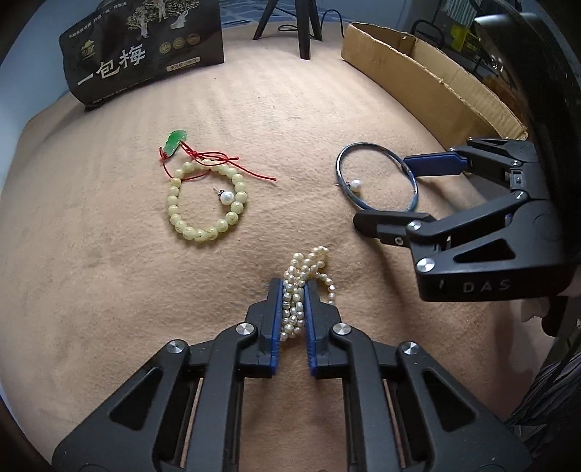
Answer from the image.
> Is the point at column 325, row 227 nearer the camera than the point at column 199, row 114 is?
Yes
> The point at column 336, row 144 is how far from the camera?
Roughly 16.5 cm
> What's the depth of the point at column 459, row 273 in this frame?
Roughly 6.2 cm
